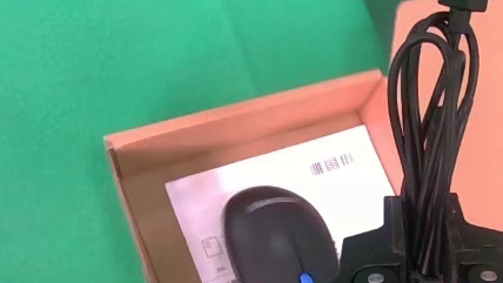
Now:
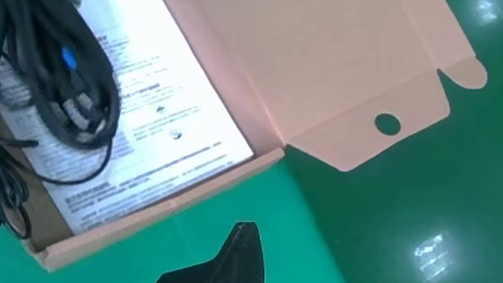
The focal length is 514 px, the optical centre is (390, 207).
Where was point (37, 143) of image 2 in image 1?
out of view
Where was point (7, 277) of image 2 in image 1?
out of view
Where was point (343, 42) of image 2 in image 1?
out of view
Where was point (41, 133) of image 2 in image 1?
out of view
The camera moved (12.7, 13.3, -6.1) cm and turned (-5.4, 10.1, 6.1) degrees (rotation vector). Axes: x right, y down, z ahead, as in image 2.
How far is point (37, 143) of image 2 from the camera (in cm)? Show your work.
In image 1: out of view, so can't triangulate
Depth ≈ 35.3 cm
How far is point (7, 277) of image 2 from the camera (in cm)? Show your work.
In image 1: out of view, so can't triangulate
Depth ≈ 34.5 cm
